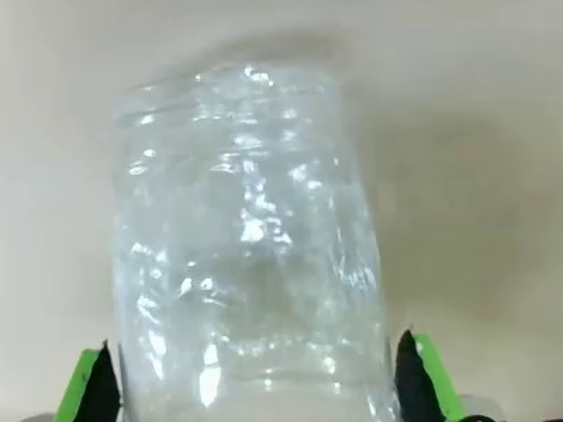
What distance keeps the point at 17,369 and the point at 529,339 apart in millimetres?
224

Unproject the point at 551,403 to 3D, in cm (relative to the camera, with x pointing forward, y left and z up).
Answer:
(16.6, -10.2, -7.0)

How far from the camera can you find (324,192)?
0.494 feet

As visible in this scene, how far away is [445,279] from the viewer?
16.0 cm

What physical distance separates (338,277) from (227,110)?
0.198ft

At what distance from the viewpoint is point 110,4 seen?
15.5cm

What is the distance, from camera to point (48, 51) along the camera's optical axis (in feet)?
0.54

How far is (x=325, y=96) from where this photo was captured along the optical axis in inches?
5.92

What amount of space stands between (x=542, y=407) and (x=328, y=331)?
0.09 metres

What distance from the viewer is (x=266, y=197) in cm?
15.1

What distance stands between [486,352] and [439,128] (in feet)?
0.26

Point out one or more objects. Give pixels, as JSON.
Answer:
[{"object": "clear plastic cup", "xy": [244, 237]}]

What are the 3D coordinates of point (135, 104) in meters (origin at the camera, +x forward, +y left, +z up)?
(0.164, 0.048, 0.036)

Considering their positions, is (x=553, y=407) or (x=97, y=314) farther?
(x=97, y=314)

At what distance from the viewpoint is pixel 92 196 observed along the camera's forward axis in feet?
0.59

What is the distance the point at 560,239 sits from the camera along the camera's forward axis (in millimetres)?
148

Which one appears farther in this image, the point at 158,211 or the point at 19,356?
the point at 19,356

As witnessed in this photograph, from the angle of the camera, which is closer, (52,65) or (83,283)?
(52,65)
